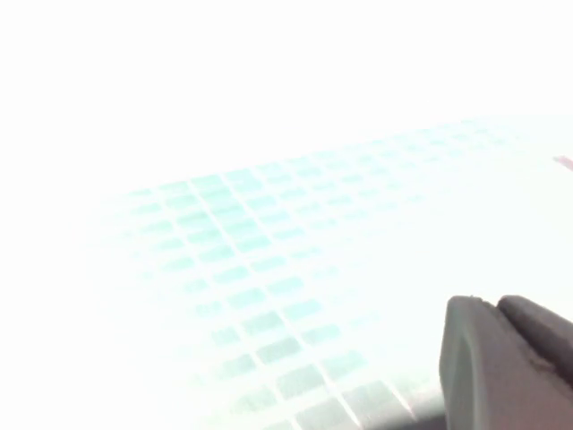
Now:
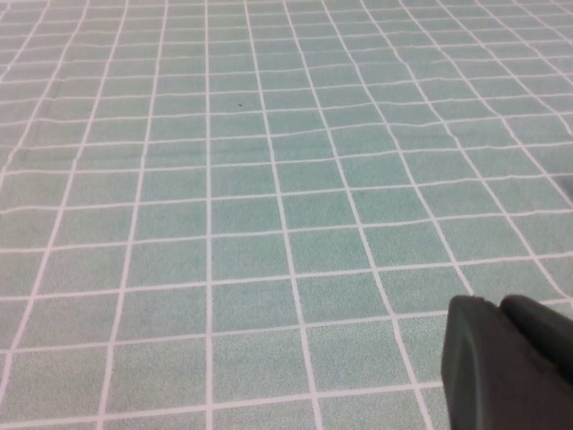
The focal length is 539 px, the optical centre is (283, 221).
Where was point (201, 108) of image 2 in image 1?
out of view
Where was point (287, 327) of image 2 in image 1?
out of view
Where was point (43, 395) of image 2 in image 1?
out of view
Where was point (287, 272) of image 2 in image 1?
out of view
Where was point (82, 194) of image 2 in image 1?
out of view
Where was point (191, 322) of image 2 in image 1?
out of view
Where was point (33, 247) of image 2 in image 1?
out of view
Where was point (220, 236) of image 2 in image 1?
out of view
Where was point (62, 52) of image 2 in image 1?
out of view
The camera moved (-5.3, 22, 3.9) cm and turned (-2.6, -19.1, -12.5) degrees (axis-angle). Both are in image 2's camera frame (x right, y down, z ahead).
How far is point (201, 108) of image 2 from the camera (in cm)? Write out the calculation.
In image 1: out of view, so can't triangulate
Depth: about 48.5 cm
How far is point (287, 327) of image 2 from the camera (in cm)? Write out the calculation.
In image 1: out of view, so can't triangulate
Depth: about 29.6 cm
